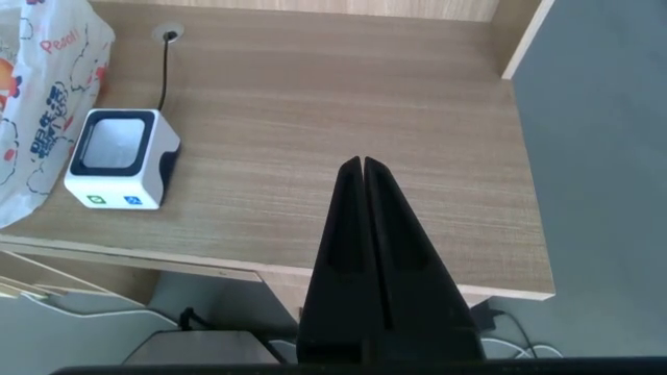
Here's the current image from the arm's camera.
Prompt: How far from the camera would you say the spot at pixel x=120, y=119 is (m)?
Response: about 0.414 meters

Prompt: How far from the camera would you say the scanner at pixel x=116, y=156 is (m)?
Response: about 0.395 meters

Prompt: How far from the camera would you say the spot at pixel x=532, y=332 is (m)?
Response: about 1.053 meters

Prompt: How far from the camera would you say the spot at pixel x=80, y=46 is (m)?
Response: about 0.497 meters

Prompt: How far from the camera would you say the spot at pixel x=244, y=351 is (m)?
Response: about 0.966 meters

